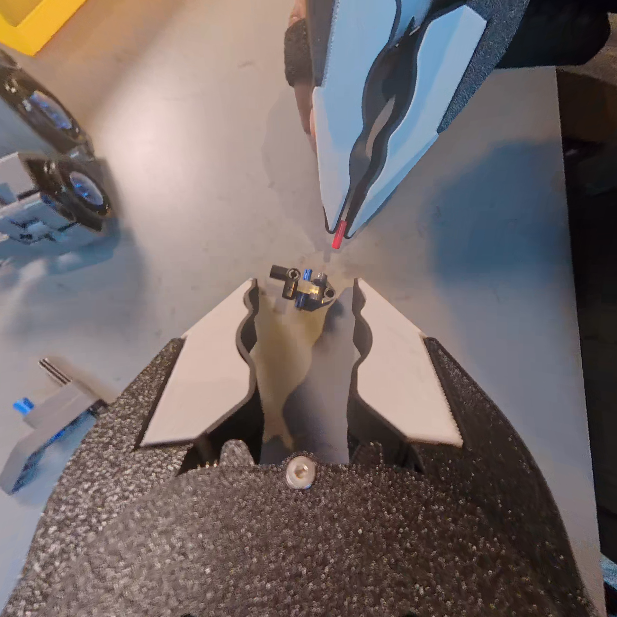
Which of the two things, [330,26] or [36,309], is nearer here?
[330,26]

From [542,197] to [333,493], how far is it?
25.7cm

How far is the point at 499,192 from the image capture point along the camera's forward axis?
0.630 ft

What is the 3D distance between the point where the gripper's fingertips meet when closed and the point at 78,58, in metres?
0.208

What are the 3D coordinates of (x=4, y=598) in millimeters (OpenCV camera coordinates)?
(-132, 126, 112)

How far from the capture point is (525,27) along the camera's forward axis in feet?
0.664

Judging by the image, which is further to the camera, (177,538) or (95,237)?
(95,237)

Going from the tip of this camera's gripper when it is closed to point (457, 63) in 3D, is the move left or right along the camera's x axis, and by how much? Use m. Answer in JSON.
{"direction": "right", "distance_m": 0.065}

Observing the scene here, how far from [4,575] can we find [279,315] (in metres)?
0.167

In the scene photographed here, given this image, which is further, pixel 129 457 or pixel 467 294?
pixel 467 294

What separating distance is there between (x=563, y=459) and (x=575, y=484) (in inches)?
0.60

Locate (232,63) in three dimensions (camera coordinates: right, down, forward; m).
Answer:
(-0.054, -0.172, 0.182)

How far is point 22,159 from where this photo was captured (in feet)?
0.338

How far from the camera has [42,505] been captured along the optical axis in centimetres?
12.1

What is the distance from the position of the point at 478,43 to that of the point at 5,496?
292 millimetres

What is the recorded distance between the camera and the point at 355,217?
5.61 inches

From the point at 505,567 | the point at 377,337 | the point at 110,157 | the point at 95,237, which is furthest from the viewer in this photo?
the point at 110,157

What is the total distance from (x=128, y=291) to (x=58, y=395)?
0.188 feet

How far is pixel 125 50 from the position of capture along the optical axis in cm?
17.2

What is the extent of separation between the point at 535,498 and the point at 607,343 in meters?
0.175

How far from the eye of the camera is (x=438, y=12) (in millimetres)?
105

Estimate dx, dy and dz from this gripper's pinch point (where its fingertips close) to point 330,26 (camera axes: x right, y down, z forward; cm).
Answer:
(0.9, -9.8, -5.0)

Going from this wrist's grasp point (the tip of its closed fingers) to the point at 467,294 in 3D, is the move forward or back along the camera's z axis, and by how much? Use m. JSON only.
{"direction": "forward", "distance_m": 0.020}

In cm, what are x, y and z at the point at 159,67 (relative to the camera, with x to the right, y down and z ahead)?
(-10.0, -16.1, 17.4)

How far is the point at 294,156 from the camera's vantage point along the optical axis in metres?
0.175

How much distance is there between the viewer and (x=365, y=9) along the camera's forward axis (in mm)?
102

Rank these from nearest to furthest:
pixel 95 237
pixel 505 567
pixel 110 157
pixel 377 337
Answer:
pixel 505 567 < pixel 377 337 < pixel 95 237 < pixel 110 157
